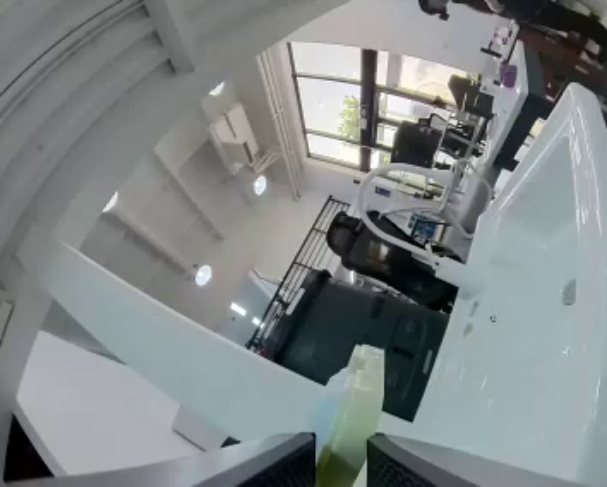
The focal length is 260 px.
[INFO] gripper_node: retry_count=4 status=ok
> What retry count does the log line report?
The log line reports a retry count of 4.
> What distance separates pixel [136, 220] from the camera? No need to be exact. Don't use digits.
five hundred nine centimetres
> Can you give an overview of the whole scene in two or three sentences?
The camera is tilted in a bright, white-walled room with ceiling lights and a large dark-framed window. A glossy white basin is on the right, with a curved white tube or frame and some black items near it. At the bottom, two dark gripper fingertips are around a pale yellow-green object.
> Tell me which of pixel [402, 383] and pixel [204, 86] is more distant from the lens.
pixel [204, 86]
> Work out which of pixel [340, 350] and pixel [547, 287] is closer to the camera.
pixel [547, 287]
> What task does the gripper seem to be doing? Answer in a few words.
Holding a pale yellow-green object
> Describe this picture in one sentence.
A tilted wide-angle view from a gripper shows its dark fingertips around a pale yellow-green object, with a white basin and a bright room beyond.
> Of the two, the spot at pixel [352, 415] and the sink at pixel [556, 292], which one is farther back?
the sink
